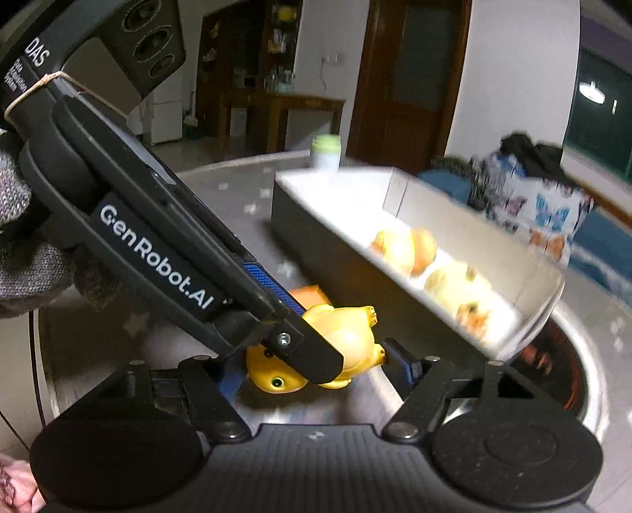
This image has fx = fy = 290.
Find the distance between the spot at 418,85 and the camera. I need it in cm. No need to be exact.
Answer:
about 186 centimeters
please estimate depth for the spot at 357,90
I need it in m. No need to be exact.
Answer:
about 2.07 meters
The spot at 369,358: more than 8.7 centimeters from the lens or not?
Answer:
yes
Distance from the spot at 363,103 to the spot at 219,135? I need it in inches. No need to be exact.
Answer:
about 53 inches
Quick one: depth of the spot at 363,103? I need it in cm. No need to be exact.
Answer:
about 210 centimeters
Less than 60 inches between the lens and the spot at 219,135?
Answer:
no
